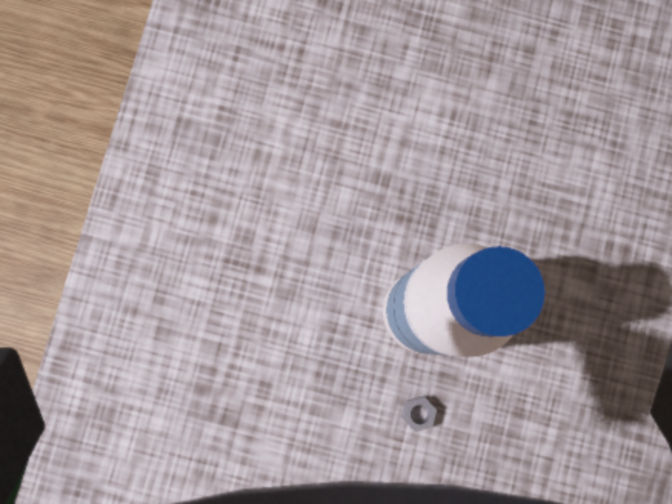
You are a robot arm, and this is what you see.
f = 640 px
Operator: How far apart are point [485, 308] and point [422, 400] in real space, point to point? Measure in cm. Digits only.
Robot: 13.6
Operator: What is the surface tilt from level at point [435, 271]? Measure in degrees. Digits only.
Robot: 71
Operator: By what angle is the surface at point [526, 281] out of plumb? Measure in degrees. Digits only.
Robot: 90
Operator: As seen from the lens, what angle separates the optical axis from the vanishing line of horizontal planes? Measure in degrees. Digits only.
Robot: 81
